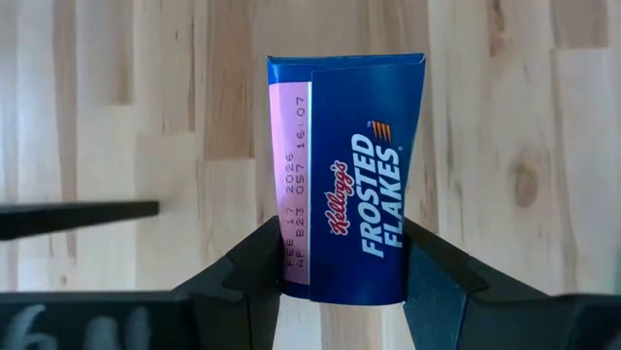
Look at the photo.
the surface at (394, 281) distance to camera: 8.7 centimetres
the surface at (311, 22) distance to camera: 23.7 centimetres
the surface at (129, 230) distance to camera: 23.2 centimetres
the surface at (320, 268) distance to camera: 9.0 centimetres
